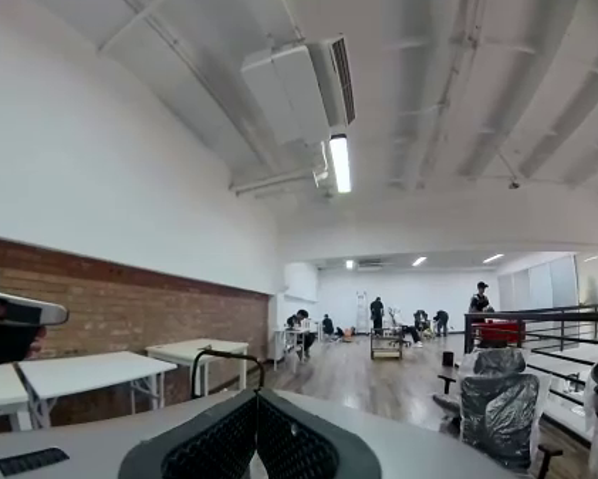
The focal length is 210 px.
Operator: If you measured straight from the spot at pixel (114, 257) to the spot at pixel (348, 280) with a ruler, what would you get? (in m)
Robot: 5.869
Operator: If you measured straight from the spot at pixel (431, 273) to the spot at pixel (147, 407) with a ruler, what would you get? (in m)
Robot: 7.045
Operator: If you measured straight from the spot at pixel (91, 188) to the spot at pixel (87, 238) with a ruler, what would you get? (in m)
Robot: 0.343
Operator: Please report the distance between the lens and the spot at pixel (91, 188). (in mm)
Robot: 1025
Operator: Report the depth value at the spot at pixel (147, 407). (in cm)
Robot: 113.2
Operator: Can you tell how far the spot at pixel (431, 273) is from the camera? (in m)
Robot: 5.945
